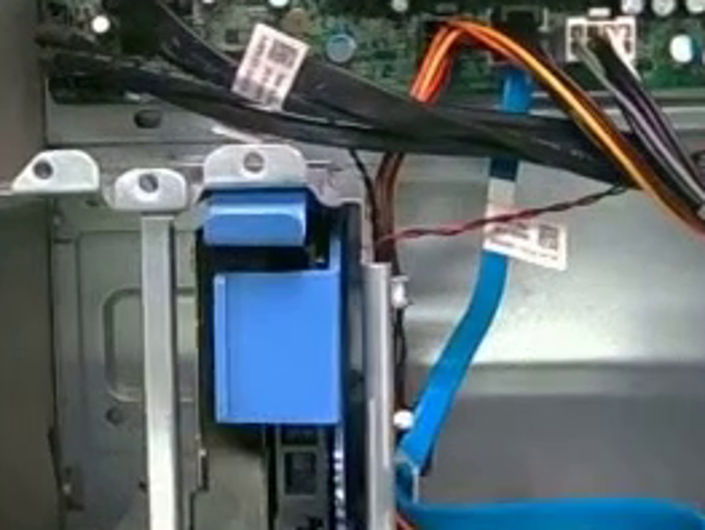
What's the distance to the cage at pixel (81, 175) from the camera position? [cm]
It's about 17.7 centimetres away.
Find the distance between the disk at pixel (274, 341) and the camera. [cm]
18.2 centimetres.
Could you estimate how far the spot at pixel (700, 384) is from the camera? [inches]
The camera is 13.6 inches from the spot at pixel (700, 384).
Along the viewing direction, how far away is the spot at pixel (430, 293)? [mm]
341 millimetres from the camera.
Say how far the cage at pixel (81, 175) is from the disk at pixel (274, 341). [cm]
Around 4.3 centimetres.
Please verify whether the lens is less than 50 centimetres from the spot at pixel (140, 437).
Yep
